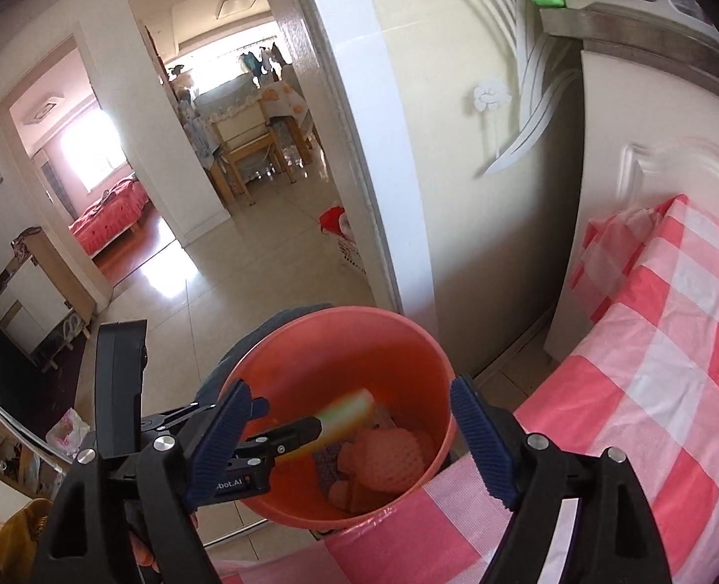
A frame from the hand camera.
The depth at the point at (265,63) is 3257mm.
The depth at the point at (413,519) is 112mm.
Looking through the camera, the point at (577,389) is about 128mm away.
The straight-line distance between the point at (413,519) and the point at (265,63) is 4791mm.
The depth of the point at (110,333) is 118mm.
From the lens, the point at (255,323) is about 1172mm away.
The point at (456,287) lies at roughly 469mm from the camera.
A straight line from the point at (577,389) to the point at (110,333) would be 251mm long.
